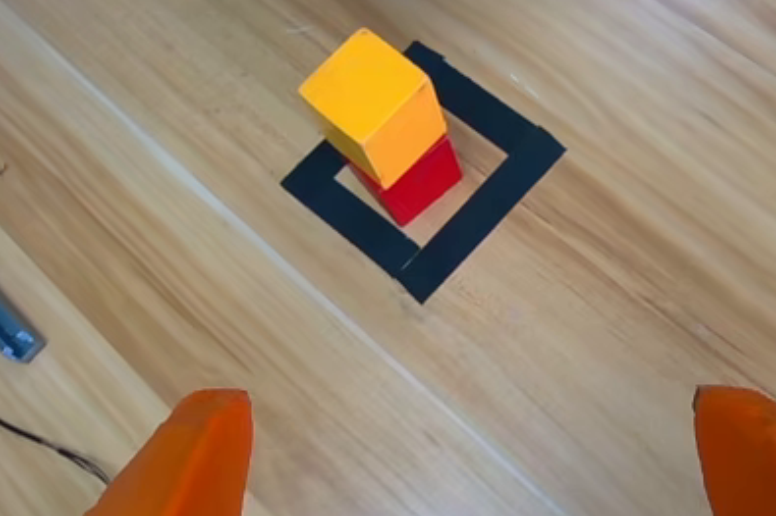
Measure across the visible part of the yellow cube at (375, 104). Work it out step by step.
Physical size: about 5.3 cm
Opposite edges: (328, 58), (423, 152)
Apparent size = sqrt((423 - 328)^2 + (152 - 58)^2) = 134 px
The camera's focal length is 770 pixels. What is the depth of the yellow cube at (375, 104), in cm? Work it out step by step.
Depth = focal length * physical size / apparent size = 770 * 5.3 / 134 = 30.5 cm
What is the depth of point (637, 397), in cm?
33.5
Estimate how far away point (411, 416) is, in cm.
35.2
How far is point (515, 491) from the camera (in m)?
0.336
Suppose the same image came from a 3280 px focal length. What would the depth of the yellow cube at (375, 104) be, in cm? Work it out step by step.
Depth = focal length * physical size / apparent size = 3280 * 5.3 / 134 = 129.7 cm
